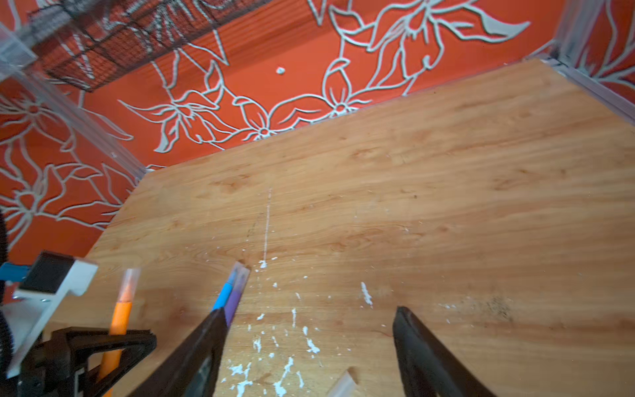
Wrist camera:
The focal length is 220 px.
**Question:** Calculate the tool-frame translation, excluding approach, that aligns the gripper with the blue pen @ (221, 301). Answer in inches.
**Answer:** 5.3 inches to the left / 8.3 inches down.

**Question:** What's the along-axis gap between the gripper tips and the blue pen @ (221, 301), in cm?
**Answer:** 17.7 centimetres.

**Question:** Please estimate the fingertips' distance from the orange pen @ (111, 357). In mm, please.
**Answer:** 285 millimetres.

